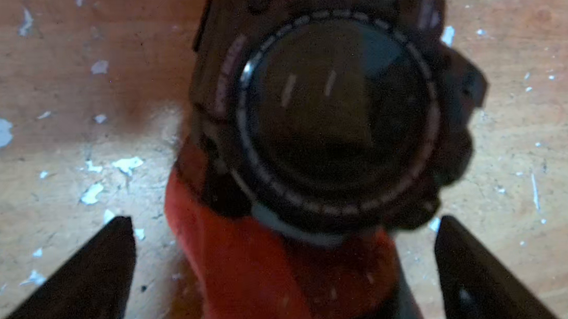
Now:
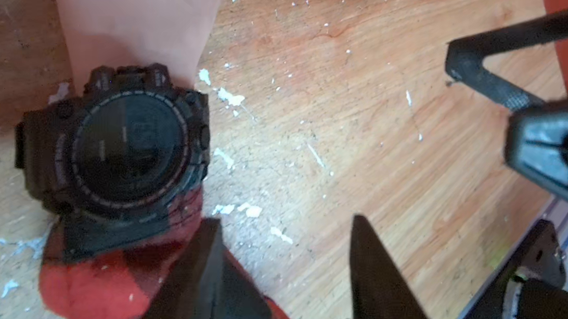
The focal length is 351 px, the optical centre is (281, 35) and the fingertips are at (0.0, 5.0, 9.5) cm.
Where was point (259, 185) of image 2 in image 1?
[454, 198]
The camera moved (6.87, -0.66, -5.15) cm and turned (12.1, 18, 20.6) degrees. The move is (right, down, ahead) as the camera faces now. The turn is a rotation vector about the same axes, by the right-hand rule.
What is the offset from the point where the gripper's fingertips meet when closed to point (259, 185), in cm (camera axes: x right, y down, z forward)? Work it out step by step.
Match in image 1: (454, 198)
Lens distortion: small
Corrected for the turn = (454, 198) rotated by (-12.1, -18, -20.6) degrees = (400, 215)
Disparity in x = 400 - 259 = 141 px
Pixels from centre = 400 - 281 = 119 px
Depth = (focal length · move right - pixels from centre · move ahead) / disparity = (351 · 6.87 - 119 · (-5.15)) / 141 = (2411.37 - (-612.85)) / 141 = 3024.22 / 141 = 21.4 cm
Right of the camera ≈ -1.4 cm
Down from the camera ≈ 8.6 cm
Offset = (right, down, depth) - fingertips = (-1.4, 8.6, 21.4) - (0.0, 5.0, 9.5) = (-1.4, 3.6, 11.9) cm
If I closed now, would that point be between the fingertips? no
